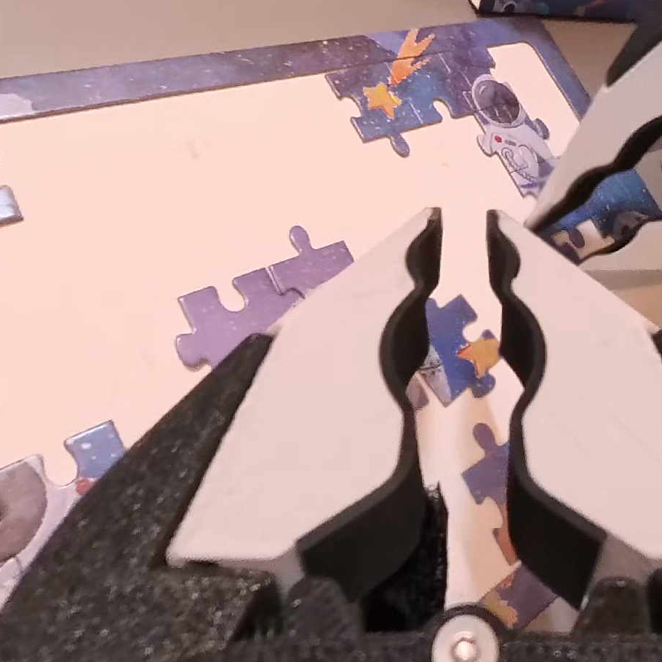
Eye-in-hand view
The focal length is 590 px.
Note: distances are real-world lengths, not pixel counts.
The distance from pixel (x=375, y=461) to pixel (x=588, y=60) is 27.3 centimetres.
Given pixel (x=449, y=31) and pixel (x=27, y=495), the farther one from the lens is pixel (x=449, y=31).
Between pixel (x=375, y=461) and pixel (x=479, y=110), the one that comes first in depth is pixel (x=375, y=461).
Out of pixel (x=362, y=226) and pixel (x=23, y=441), the one further from the camera is pixel (x=362, y=226).
Pixel (x=588, y=60) is at a depth of 26.4 centimetres.
